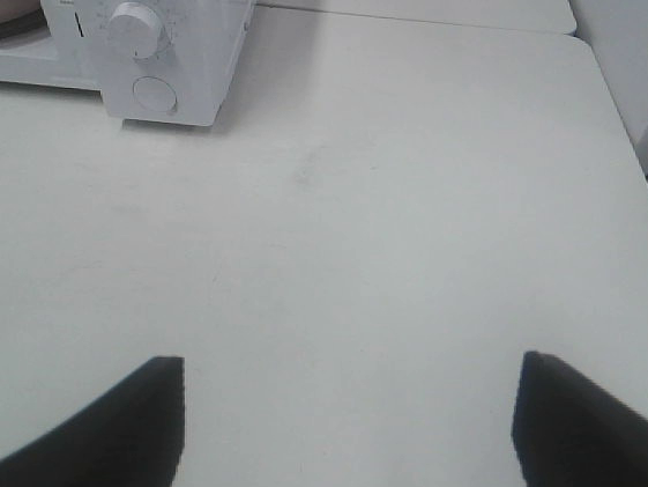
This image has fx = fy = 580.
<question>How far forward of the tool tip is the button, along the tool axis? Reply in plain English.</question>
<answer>40.5 cm.</answer>
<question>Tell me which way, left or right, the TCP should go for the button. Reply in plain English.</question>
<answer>Going by the photo, left.</answer>
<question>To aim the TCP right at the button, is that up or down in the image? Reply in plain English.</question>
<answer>The gripper should go up.</answer>
